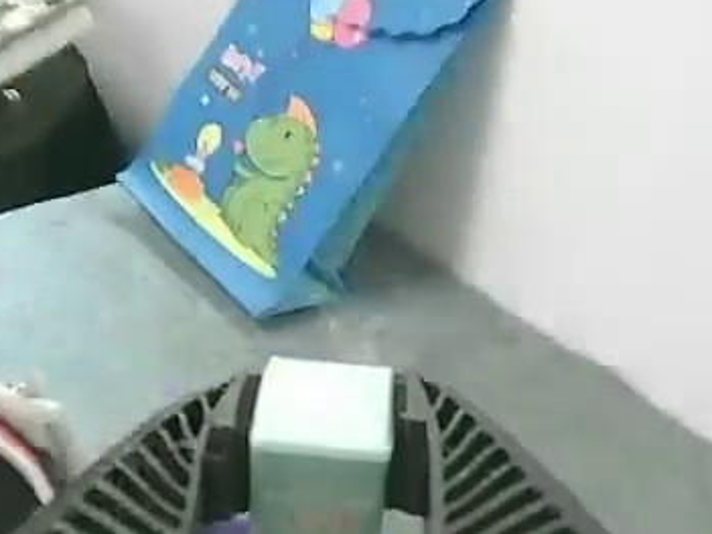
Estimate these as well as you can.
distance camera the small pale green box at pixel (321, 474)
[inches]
Roughly 4.7 in.
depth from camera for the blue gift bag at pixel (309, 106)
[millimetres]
Roughly 607 mm.
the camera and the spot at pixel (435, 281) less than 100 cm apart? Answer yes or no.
Yes.
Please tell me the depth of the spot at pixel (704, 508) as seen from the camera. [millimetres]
Roughly 484 mm.
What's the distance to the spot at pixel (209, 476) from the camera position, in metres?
Roughly 0.110 m.
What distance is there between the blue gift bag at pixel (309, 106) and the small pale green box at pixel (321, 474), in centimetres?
Roughly 50.6 cm.
